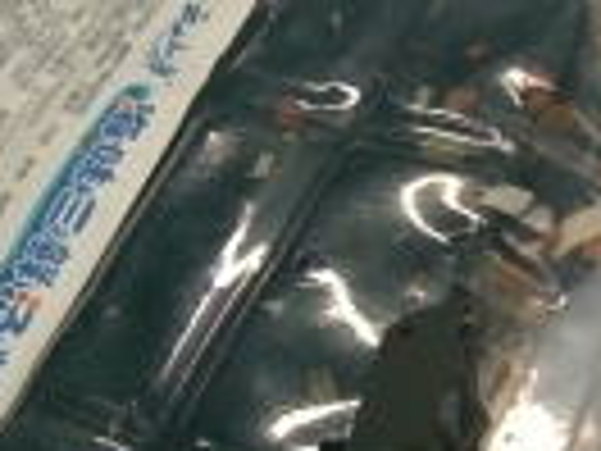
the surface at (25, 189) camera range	163 millimeters
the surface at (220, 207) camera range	148 millimeters
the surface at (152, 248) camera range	148 millimeters
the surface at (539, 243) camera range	132 millimeters
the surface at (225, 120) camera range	157 millimeters
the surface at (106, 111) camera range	166 millimeters
